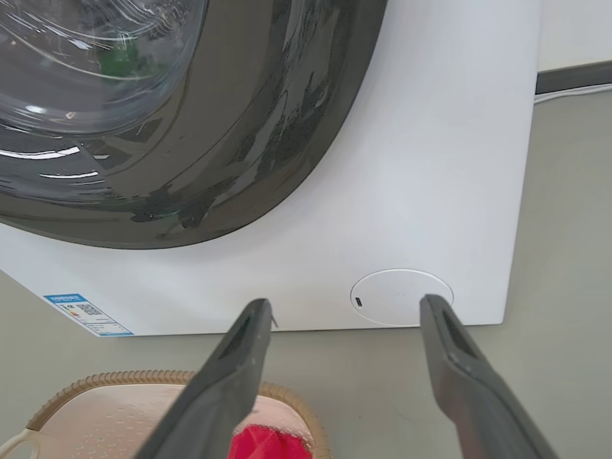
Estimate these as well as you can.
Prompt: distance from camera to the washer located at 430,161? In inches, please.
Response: 9.0 inches

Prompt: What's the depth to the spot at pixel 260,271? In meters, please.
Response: 0.355 meters

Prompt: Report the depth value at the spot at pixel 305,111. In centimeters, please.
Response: 19.5 centimeters

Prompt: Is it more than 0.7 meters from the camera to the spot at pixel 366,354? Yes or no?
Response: No

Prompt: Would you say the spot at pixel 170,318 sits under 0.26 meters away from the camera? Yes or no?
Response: No

